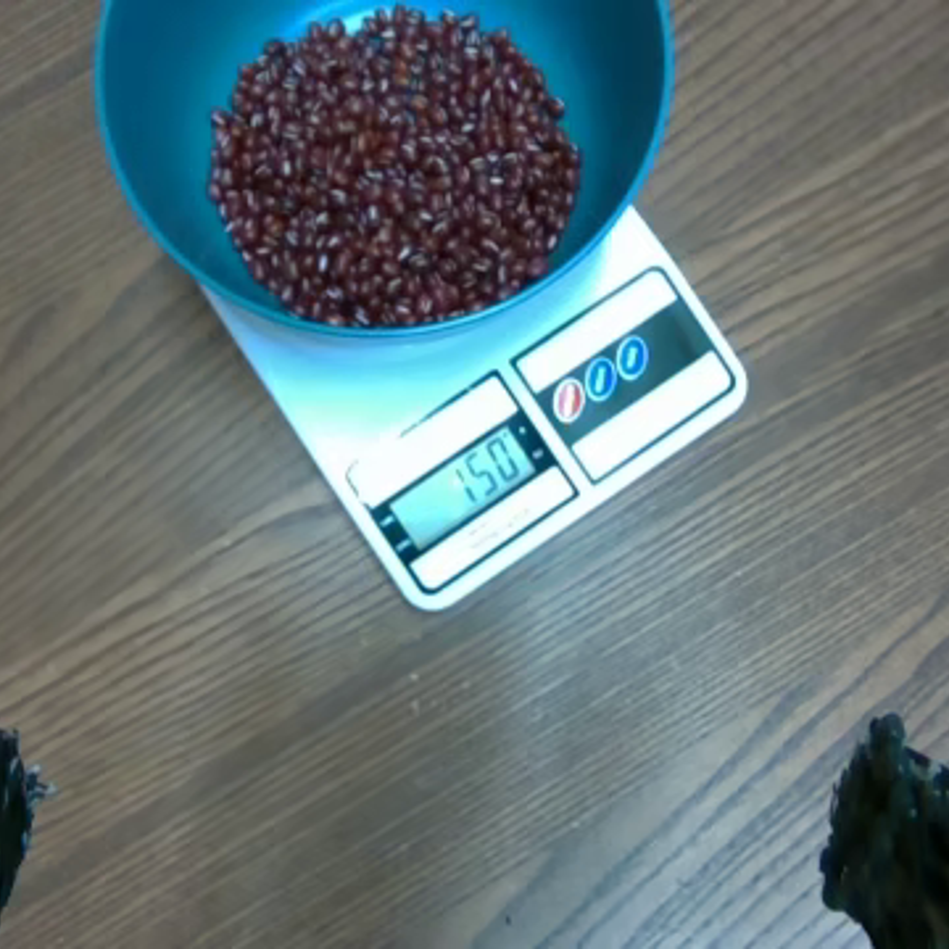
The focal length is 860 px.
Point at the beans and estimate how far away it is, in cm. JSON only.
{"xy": [388, 162], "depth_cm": 29.0}
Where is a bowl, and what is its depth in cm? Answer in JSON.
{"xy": [170, 225], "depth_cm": 25.9}
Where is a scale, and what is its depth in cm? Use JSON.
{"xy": [657, 370], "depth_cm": 31.8}
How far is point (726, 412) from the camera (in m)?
0.321
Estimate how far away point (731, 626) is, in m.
0.324
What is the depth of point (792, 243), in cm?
34.3
